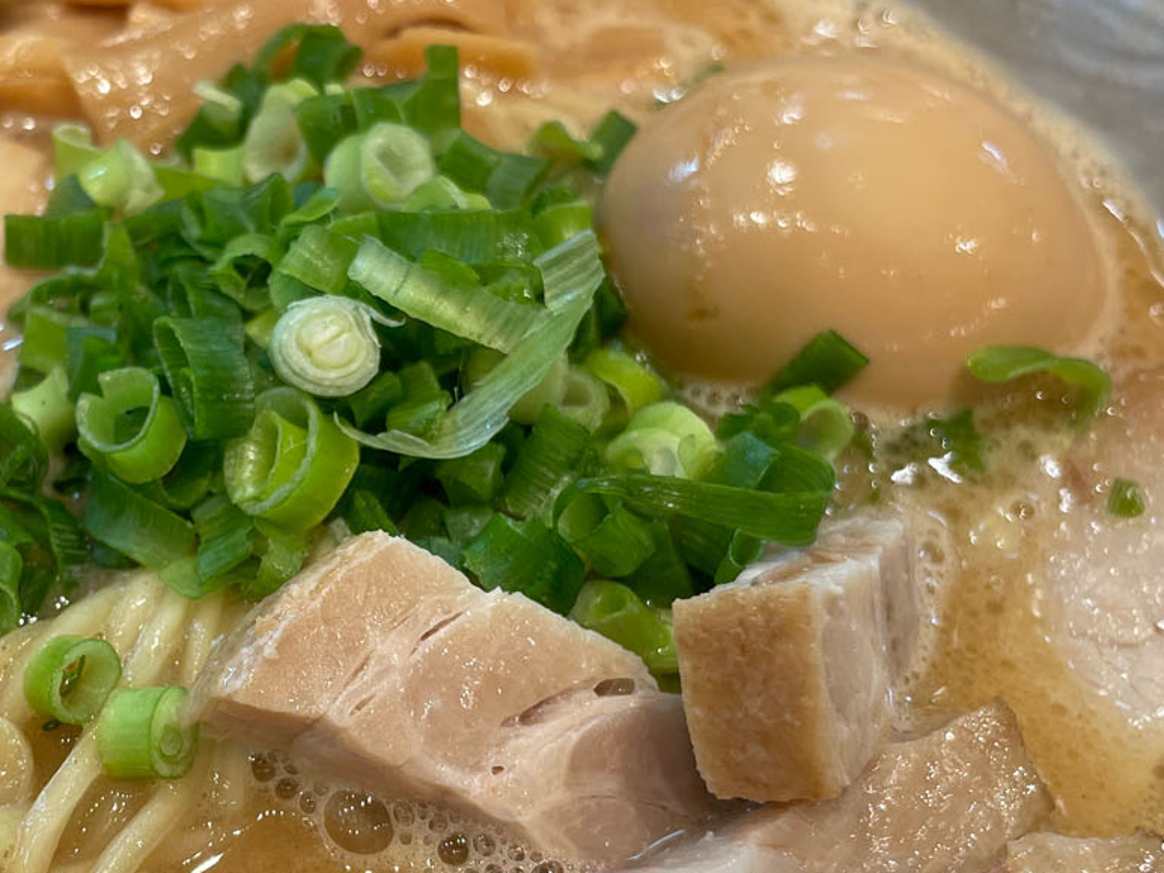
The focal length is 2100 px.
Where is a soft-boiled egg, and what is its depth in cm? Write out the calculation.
Pixel: (845, 225)
Opposite edges: (604, 205), (1096, 249)
Apparent span = √((1096 - 604)² + (249 - 205)²) = 494 px
Real span ≈ 5.1 cm
Depth = focal length · real span / apparent span = 2100 · 5.1 / 494 = 21.7 cm
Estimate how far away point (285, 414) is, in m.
0.195
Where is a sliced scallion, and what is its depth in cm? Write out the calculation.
Pixel: (1050, 366)
Opposite edges: (973, 354), (1109, 390)
Apparent span = √((1109 - 973)² + (390 - 354)²) = 141 px
Real span ≈ 1.4 cm
Depth = focal length · real span / apparent span = 2100 · 1.4 / 141 = 20.9 cm
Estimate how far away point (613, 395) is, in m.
0.210
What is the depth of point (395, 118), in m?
0.227
